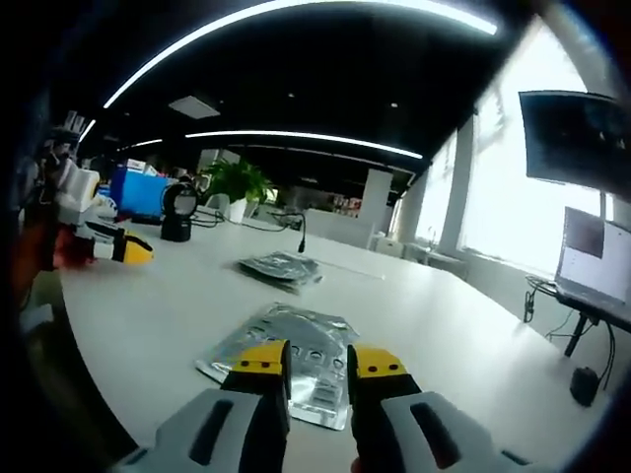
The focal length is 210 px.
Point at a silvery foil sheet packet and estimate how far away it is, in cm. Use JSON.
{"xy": [290, 271], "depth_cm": 37.4}
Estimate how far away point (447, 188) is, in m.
2.574
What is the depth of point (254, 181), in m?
0.925
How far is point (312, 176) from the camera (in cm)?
496.2
